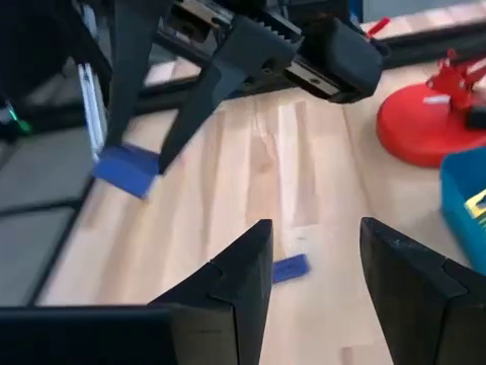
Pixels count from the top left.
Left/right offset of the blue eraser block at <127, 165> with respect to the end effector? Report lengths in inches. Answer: Just about 2.9 inches left.
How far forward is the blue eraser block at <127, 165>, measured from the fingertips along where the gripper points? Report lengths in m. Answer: 0.024 meters from the fingertips.
